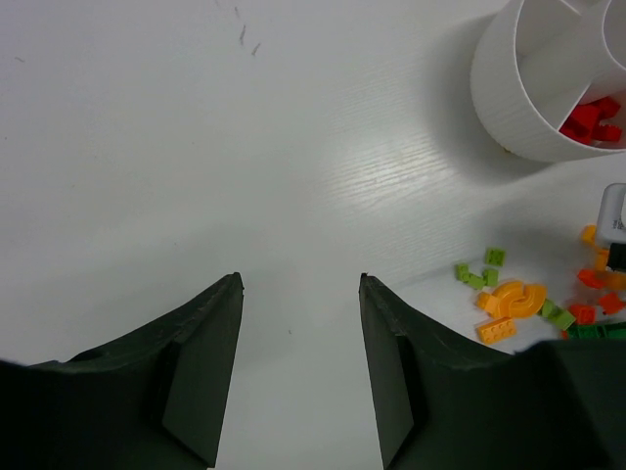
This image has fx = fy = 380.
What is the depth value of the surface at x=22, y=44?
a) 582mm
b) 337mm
b
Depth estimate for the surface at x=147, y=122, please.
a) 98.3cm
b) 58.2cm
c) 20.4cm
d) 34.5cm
d
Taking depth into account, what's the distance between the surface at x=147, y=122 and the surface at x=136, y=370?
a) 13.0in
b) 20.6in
a
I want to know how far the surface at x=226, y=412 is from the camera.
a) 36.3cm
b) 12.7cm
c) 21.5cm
a
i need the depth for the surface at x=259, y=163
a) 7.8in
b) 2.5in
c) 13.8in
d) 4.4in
c
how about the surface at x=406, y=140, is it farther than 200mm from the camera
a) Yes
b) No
a
